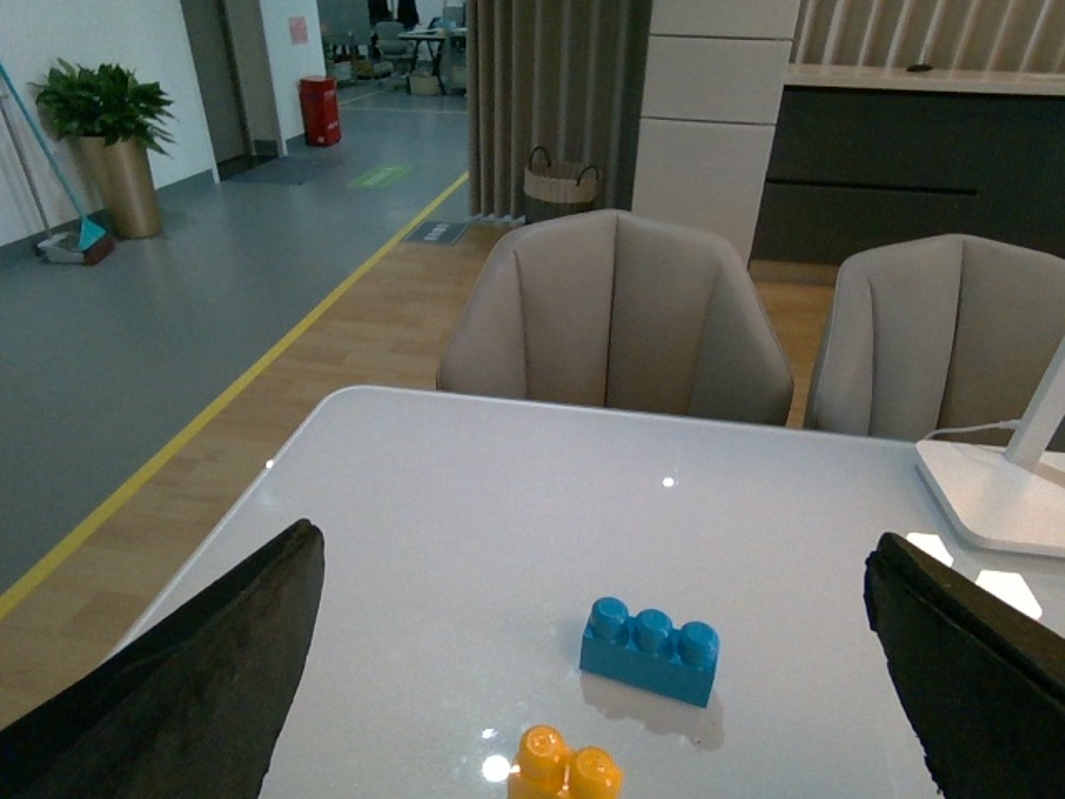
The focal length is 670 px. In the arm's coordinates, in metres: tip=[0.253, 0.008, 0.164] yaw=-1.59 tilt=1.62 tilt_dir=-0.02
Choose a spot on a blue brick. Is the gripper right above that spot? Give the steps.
Blue brick: pixel (638, 650)
Spot straight below the gripper: below the image
Offset right in the image ≈ 0.071 m
Offset up in the image ≈ 0.249 m
Image right, in the arm's axes = (cos(yaw), sin(yaw)) = (cos(-1.59), sin(-1.59)) = (-0.019, -1.000)
Image up, in the arm's axes = (-sin(yaw), cos(yaw)) = (1.000, -0.019)
Move = offset right × image right + offset up × image up = 0.071 × (-0.019, -1.000) + 0.249 × (1.000, -0.019) = (0.248, -0.076) m
New position = tip + move = (0.253, 0.008) + (0.248, -0.076) = (0.501, -0.068) m
Distance to move = √(0.248² + (-0.076)²) = 0.259 m
Lined up (within 0.02 m)? 0.259 ≥ 0.02, so no
